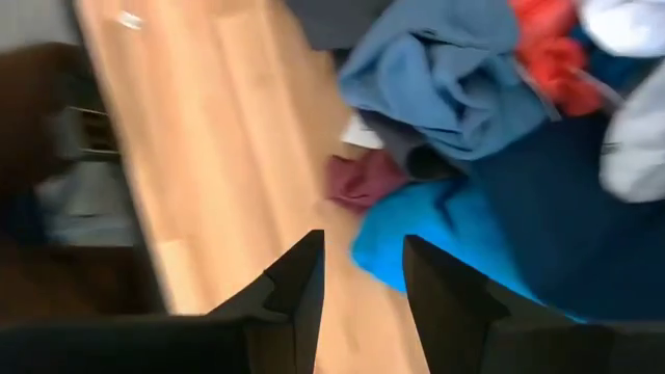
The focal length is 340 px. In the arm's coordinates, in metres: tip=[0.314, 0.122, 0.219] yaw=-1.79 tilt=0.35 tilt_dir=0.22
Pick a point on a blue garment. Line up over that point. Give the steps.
Blue garment: at (585, 239)
Where the gripper would land: (378, 202)
Error right in the picture ≈ 0.141 m
Error up in the picture ≈ -0.020 m
Picture right, in the arm's axes = (cos(yaw), sin(yaw)) = (cos(-1.79), sin(-1.79)) = (-0.217, -0.976)
Picture up, in the arm's axes = (-sin(yaw), cos(yaw)) = (0.976, -0.217)
Move = error right * picture right + error up * picture up = 0.141 * (-0.217, -0.976) + (-0.020) * (0.976, -0.217) = (-0.050, -0.133) m
New position = tip + move = (0.314, 0.122) + (-0.050, -0.133) = (0.264, -0.011) m
Distance to move = sqrt((-0.050)^2 + (-0.133)^2) = 0.142 m
Lined up before moving (within 0.02 m)? 0.142 >= 0.02, so no
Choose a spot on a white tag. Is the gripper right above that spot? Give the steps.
White tag: at (366, 140)
Where the gripper would land: (378, 202)
Error right in the picture ≈ -0.013 m
Error up in the picture ≈ 0.055 m
Picture right, in the arm's axes = (cos(yaw), sin(yaw)) = (cos(-1.79), sin(-1.79)) = (-0.217, -0.976)
Picture up, in the arm's axes = (-sin(yaw), cos(yaw)) = (0.976, -0.217)
Move = error right * picture right + error up * picture up = -0.013 * (-0.217, -0.976) + 0.055 * (0.976, -0.217) = (0.057, 0.001) m
New position = tip + move = (0.314, 0.122) + (0.057, 0.001) = (0.371, 0.123) m
Distance to move = sqrt(0.057^2 + 0.001^2) = 0.057 m
Lined up (within 0.02 m)? 0.057 >= 0.02, so no
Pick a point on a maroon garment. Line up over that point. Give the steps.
Maroon garment: at (356, 186)
Where the gripper would land: (378, 202)
Error right in the picture ≈ -0.020 m
Error up in the picture ≈ 0.012 m
Picture right, in the arm's axes = (cos(yaw), sin(yaw)) = (cos(-1.79), sin(-1.79)) = (-0.217, -0.976)
Picture up, in the arm's axes = (-sin(yaw), cos(yaw)) = (0.976, -0.217)
Move = error right * picture right + error up * picture up = -0.020 * (-0.217, -0.976) + 0.012 * (0.976, -0.217) = (0.016, 0.017) m
New position = tip + move = (0.314, 0.122) + (0.016, 0.017) = (0.330, 0.139) m
Distance to move = sqrt(0.016^2 + 0.017^2) = 0.023 m
Lined up before moving (within 0.02 m)? 0.023 >= 0.02, so no
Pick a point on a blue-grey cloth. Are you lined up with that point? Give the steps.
Blue-grey cloth: at (428, 73)
Where the gripper would land: (378, 202)
Error right in the picture ≈ 0.032 m
Error up in the picture ≈ 0.088 m
Picture right, in the arm's axes = (cos(yaw), sin(yaw)) = (cos(-1.79), sin(-1.79)) = (-0.217, -0.976)
Picture up, in the arm's axes = (-sin(yaw), cos(yaw)) = (0.976, -0.217)
Move = error right * picture right + error up * picture up = 0.032 * (-0.217, -0.976) + 0.088 * (0.976, -0.217) = (0.079, -0.050) m
New position = tip + move = (0.314, 0.122) + (0.079, -0.050) = (0.393, 0.072) m
Distance to move = sqrt(0.079^2 + (-0.050)^2) = 0.093 m
Lined up (within 0.02 m)? 0.093 >= 0.02, so no
